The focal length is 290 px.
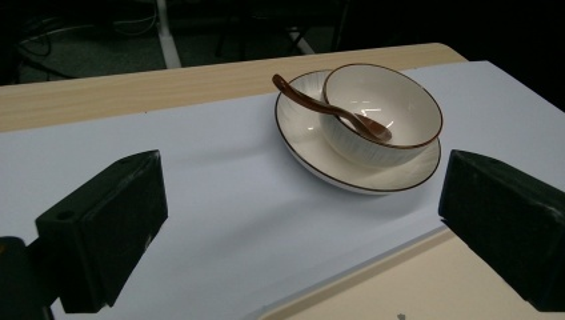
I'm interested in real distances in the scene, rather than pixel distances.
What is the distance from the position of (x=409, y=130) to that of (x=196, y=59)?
4.481ft

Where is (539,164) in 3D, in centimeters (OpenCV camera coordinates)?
(32.7, 0.6, 36.6)

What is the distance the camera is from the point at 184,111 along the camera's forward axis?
0.321m

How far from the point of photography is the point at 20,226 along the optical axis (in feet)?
0.701

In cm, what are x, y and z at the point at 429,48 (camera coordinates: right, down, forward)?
(28.5, -21.6, 55.7)

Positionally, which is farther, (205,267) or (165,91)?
(165,91)

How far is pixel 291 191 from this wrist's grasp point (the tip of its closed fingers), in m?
0.165

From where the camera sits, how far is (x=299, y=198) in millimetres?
271

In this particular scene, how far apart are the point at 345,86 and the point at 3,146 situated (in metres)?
0.323

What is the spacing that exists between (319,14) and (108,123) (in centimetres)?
97.7

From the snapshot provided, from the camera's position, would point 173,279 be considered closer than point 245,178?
Yes

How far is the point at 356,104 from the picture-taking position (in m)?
0.308

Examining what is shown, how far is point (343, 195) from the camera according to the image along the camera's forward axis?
0.926ft

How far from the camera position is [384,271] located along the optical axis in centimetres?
23.6

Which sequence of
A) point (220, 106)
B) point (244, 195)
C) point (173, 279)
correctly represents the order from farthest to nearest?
1. point (220, 106)
2. point (244, 195)
3. point (173, 279)

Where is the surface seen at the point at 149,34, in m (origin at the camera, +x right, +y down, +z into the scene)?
(-0.715, -0.680, 1.549)

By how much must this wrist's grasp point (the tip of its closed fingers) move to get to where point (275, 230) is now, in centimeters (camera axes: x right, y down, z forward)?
(-1.6, 5.8, 13.5)

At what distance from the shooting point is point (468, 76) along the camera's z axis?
0.475 metres

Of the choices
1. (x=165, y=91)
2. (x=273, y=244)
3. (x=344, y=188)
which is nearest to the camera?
(x=273, y=244)

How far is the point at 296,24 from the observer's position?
3.500 ft

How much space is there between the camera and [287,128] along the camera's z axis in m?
0.305

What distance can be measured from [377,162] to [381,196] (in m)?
0.053

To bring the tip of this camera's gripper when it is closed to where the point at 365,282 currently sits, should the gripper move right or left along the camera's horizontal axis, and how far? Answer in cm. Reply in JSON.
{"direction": "right", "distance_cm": 5.6}

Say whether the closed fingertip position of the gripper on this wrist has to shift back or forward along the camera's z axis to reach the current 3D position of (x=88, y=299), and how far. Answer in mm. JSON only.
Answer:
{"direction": "back", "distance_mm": 50}

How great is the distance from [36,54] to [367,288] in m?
1.705

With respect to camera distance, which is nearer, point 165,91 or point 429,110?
point 429,110

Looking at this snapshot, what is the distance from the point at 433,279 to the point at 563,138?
350mm
